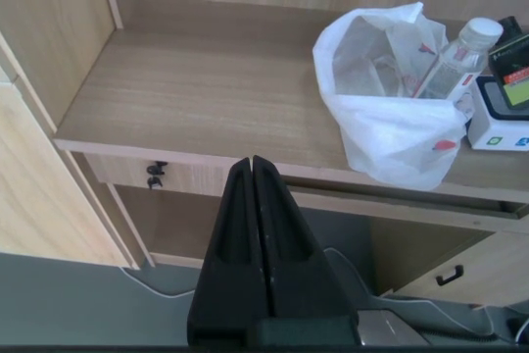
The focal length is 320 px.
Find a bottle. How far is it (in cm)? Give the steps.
Location: (459, 63)
Edges: (443, 49), (476, 76)
Span in pixels = sqrt((476 - 443)^2 + (76 - 49)^2) = 43 px
Actual span: about 5.4 cm
Distance from the camera = focal length * actual span / span in pixels = 320 * 5.4 / 43 = 40.2 cm
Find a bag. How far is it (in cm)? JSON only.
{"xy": [377, 48], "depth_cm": 61.7}
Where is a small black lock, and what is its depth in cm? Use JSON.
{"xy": [155, 170], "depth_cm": 55.0}
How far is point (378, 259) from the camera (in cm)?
106.9
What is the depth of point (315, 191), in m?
0.581
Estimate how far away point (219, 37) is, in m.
0.692
